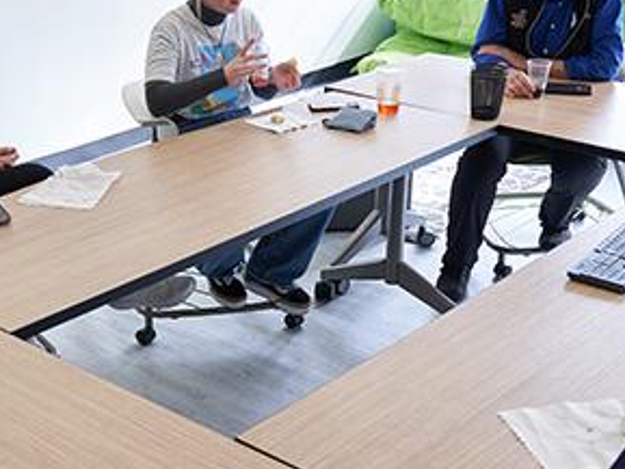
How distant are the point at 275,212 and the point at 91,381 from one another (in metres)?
0.87

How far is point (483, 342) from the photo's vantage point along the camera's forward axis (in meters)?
2.07

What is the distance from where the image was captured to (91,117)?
4998mm

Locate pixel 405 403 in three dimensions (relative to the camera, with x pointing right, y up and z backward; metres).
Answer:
(0.15, -0.28, -1.85)

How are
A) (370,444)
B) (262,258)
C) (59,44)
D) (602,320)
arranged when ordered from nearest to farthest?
(370,444)
(602,320)
(262,258)
(59,44)

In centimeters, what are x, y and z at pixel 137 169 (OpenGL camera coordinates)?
(-46, 17, -289)

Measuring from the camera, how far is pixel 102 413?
5.76ft

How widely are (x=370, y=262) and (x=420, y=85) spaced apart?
0.61 metres

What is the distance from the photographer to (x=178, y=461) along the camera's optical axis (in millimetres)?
1637

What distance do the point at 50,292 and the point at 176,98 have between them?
1.18 m

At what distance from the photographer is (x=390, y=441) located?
5.68 ft

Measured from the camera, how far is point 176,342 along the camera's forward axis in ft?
11.4

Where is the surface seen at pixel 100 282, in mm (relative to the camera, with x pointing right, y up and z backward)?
(-429, -96, -2223)

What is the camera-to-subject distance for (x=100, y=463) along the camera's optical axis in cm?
162

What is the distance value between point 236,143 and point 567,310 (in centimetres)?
122

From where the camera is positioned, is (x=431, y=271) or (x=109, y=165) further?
(x=431, y=271)

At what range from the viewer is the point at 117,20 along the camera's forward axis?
16.3 ft

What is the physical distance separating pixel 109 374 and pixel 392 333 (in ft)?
2.98

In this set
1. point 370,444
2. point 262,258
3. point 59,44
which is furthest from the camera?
point 59,44

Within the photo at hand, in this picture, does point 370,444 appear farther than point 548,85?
No

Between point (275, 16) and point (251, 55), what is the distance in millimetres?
2682

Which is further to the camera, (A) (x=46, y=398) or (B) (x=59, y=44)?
(B) (x=59, y=44)

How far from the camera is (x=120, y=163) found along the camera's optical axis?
9.65ft
